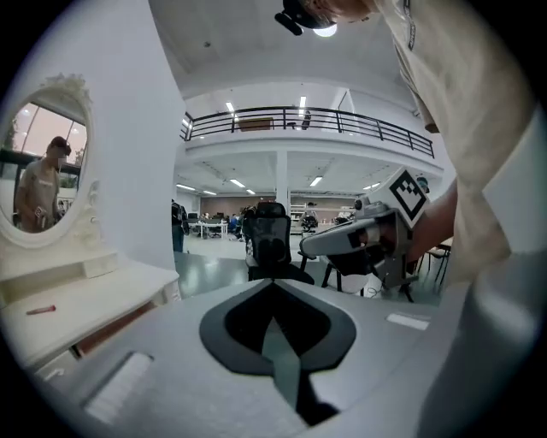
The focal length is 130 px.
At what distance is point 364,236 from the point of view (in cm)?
15.6

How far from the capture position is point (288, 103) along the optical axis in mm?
3852

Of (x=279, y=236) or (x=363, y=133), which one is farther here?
(x=363, y=133)

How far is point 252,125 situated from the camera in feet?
9.275

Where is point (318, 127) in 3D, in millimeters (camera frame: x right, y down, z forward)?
(1131, -2293, 2808)

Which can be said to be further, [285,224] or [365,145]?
[365,145]

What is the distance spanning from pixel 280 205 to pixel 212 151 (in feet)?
8.062

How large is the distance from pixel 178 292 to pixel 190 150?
351.7 centimetres

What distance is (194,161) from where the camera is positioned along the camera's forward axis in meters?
2.958

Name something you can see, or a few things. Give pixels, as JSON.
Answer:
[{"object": "tabletop", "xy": [81, 301]}]

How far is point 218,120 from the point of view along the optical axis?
2.859m

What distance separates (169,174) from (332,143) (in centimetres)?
313.1

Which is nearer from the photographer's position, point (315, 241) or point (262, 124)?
point (315, 241)

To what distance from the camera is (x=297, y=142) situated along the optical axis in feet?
8.554

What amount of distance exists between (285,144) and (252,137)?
0.761 meters

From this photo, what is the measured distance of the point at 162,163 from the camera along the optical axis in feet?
2.525

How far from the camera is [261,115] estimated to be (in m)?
2.905

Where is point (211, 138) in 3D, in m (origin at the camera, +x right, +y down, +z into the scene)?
(-1.516, -1.900, 2.653)
